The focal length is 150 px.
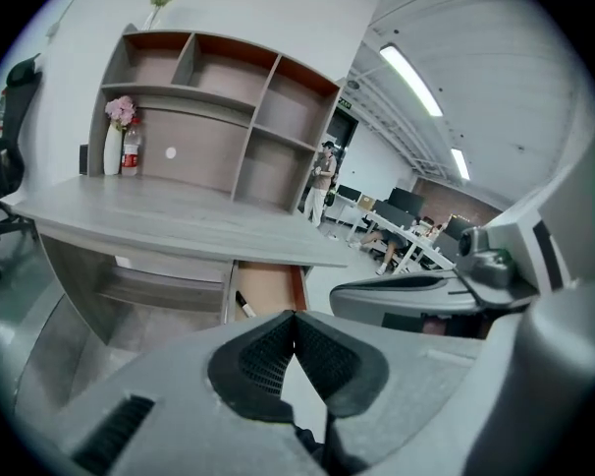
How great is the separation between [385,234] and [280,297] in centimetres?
267.3

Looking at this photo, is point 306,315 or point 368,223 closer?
point 306,315

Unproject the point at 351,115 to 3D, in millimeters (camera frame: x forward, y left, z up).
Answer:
(3051, -1404, 3119)

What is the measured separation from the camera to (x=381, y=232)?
2563 mm

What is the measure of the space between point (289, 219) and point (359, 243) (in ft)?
8.84

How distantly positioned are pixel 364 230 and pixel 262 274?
4.30 meters

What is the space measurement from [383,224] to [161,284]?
2674 millimetres

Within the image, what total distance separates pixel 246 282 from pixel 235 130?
1.869ft

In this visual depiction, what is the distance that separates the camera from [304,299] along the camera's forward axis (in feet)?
1.20

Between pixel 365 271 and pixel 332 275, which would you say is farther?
pixel 365 271

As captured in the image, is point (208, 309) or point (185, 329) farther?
point (185, 329)

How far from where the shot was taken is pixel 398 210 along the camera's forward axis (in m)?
2.09

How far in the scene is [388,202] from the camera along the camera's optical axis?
2394 millimetres

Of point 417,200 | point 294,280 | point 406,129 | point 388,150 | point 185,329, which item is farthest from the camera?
point 388,150

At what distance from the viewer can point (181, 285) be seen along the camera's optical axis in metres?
0.56

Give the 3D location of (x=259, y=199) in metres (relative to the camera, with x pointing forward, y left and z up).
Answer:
(0.661, 0.174, 0.180)

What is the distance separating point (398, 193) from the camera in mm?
2237

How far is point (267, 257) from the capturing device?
0.29m

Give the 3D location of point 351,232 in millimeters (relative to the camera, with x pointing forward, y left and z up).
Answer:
(2920, -1106, 111)

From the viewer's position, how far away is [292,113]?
1.702ft

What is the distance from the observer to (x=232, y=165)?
55.6 centimetres

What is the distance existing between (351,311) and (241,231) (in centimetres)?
30.5

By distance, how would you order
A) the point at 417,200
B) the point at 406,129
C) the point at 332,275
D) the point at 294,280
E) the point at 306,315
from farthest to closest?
the point at 406,129, the point at 417,200, the point at 332,275, the point at 294,280, the point at 306,315
